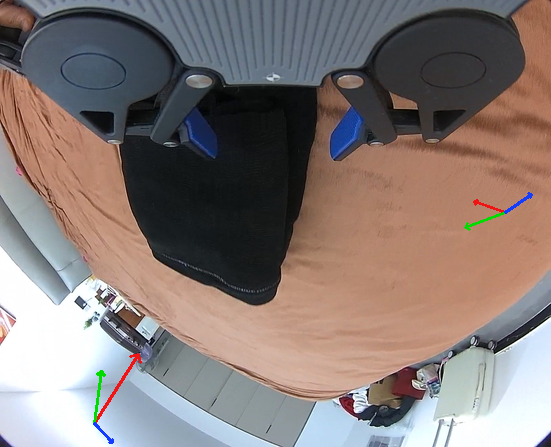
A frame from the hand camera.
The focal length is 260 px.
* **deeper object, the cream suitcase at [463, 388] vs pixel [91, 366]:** Pixel [91, 366].
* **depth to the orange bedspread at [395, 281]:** 0.28 m.
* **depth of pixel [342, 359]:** 0.52 m.
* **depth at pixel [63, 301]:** 1.53 m.
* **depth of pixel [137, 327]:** 2.20 m.
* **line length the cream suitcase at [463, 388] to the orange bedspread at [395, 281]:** 1.38 m.
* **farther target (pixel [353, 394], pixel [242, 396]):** Pixel [242, 396].
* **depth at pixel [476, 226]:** 0.18 m.
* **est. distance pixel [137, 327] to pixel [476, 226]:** 2.79 m.
